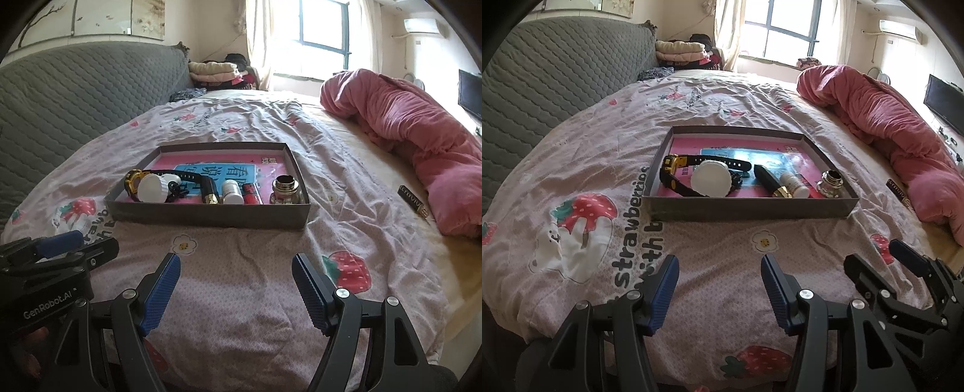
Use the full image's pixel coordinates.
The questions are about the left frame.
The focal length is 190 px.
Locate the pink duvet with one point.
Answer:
(421, 138)

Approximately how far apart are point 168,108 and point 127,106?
276mm

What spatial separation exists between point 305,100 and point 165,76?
1102 mm

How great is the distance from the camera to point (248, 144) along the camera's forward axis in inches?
15.68

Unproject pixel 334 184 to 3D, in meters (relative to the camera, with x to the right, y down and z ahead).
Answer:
(0.186, -0.043, 0.320)

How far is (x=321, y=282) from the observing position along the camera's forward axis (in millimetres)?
80

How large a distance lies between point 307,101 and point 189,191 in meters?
1.235

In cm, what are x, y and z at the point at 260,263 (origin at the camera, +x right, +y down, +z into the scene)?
(2.6, 6.3, 20.2)

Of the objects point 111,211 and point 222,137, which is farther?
point 222,137

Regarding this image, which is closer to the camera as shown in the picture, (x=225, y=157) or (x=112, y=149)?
(x=225, y=157)

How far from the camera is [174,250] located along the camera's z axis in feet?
0.716

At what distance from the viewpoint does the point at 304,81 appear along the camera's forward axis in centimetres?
226.5

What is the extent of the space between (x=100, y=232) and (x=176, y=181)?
0.496 feet

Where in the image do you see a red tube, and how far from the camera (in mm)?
(252, 196), 261 mm

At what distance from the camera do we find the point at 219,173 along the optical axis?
340 mm

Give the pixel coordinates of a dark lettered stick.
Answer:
(412, 201)

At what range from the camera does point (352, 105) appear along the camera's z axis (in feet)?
2.131

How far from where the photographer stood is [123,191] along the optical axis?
29.1 cm

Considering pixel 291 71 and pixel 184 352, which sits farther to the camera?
pixel 291 71

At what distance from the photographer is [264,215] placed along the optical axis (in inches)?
8.77
